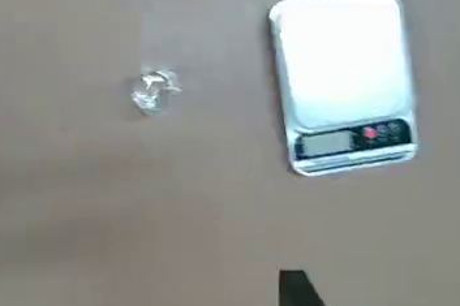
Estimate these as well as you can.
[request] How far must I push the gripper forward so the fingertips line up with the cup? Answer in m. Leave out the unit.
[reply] 0.444
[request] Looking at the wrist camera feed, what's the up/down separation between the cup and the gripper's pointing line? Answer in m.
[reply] 0.010 up
